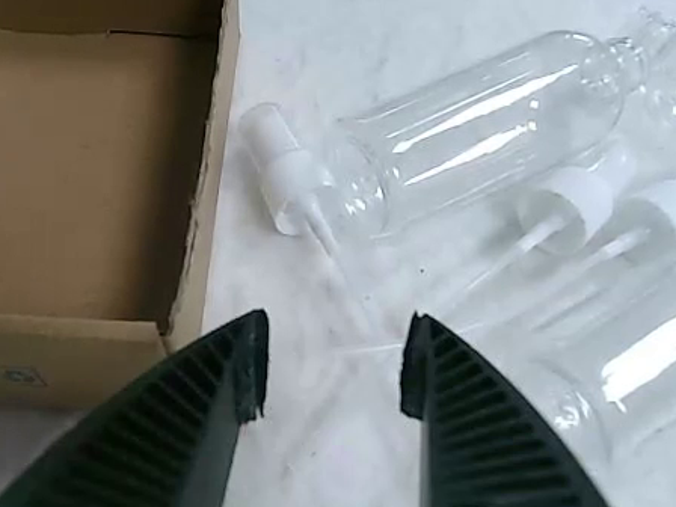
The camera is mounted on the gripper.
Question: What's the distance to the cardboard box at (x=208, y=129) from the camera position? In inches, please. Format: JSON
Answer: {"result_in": 7.3}

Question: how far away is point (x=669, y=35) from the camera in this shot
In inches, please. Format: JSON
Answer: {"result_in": 11.2}

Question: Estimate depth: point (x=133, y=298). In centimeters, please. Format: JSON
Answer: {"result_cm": 20.8}

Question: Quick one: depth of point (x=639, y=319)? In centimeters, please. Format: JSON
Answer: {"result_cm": 21.4}

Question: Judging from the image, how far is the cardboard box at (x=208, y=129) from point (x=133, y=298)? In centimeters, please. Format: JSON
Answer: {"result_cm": 6.0}

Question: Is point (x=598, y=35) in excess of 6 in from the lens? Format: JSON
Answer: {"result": true}

